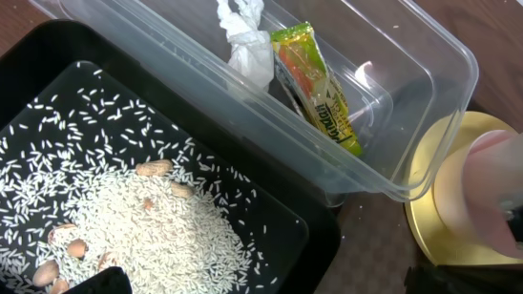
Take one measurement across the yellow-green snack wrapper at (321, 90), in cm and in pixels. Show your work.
Actual span ≈ 3.9 cm
Edges: (300, 101), (338, 83)
Span in pixels = √((338 - 300)² + (101 - 83)²) = 42 px
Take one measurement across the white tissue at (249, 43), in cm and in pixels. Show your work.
Actual span ≈ 3.2 cm
Edges: (232, 47), (269, 39)
Span in pixels = √((269 - 232)² + (47 - 39)²) = 38 px
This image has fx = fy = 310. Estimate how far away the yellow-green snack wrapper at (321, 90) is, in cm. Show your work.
Distance from the camera = focal length × actual span / span in pixels = 310 × 3.9 / 42 = 28.8 cm
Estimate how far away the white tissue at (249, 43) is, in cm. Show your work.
Distance from the camera = focal length × actual span / span in pixels = 310 × 3.2 / 38 = 26.1 cm
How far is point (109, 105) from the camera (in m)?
0.25
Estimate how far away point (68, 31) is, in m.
0.22
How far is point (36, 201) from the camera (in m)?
0.23
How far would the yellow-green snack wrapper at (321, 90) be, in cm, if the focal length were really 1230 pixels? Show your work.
Distance from the camera = focal length × actual span / span in pixels = 1230 × 3.9 / 42 = 114.2 cm
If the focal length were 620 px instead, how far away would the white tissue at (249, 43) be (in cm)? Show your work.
Distance from the camera = focal length × actual span / span in pixels = 620 × 3.2 / 38 = 52.2 cm
